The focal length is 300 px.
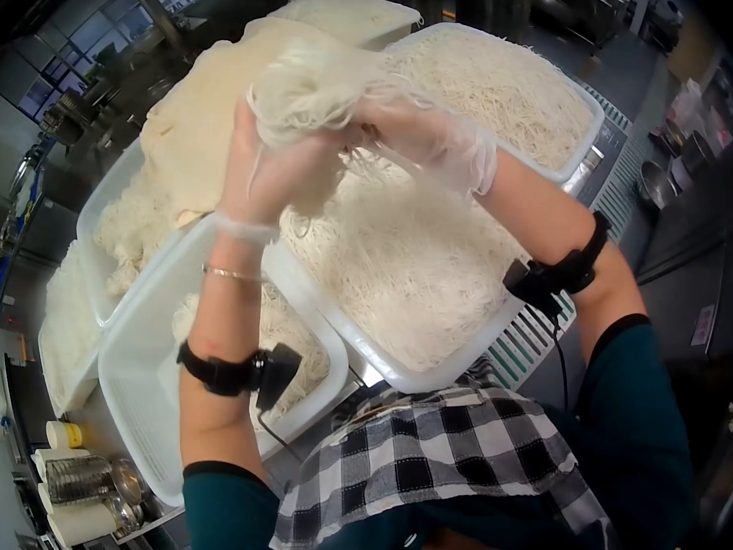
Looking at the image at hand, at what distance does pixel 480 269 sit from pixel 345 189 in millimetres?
250

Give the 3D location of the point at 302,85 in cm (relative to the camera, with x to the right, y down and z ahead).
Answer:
(-4.0, -12.9, 16.9)

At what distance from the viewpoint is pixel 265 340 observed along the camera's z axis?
0.551 metres

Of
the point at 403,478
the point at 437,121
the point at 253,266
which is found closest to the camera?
the point at 403,478

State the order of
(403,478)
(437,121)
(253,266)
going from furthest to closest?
(253,266)
(437,121)
(403,478)

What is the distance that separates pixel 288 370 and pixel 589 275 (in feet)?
0.944

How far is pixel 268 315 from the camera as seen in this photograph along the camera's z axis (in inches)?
22.65

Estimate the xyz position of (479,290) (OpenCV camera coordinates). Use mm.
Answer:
(169, 22, 420)

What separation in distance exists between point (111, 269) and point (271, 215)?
781 mm

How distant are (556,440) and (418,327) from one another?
0.289 meters

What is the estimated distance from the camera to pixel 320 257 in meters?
0.489

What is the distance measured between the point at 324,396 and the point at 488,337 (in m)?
0.259

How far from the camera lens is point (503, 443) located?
18.1cm

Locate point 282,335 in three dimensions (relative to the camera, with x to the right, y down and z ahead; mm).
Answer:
(-162, 118, 556)

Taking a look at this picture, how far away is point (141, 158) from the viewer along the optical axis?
678 mm

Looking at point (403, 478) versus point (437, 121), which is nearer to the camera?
point (403, 478)

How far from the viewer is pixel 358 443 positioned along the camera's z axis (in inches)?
8.93

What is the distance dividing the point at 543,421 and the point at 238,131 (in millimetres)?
331

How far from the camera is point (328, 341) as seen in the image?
433 millimetres

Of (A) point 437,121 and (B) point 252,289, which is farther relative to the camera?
(B) point 252,289

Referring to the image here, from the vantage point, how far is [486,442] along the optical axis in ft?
0.623

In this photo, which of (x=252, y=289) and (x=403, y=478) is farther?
(x=252, y=289)

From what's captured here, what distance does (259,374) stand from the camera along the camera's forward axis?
9.96 inches
